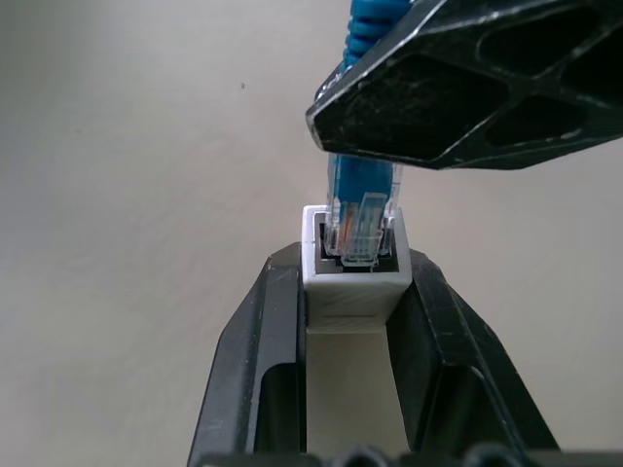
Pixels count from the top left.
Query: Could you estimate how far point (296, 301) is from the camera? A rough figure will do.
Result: Approx. 0.07 m.
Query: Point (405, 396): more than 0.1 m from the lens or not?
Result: No.
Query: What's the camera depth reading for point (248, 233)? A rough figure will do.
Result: Approx. 0.11 m.
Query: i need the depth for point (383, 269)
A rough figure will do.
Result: Approx. 0.08 m.
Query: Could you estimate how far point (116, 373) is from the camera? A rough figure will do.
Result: Approx. 0.09 m.
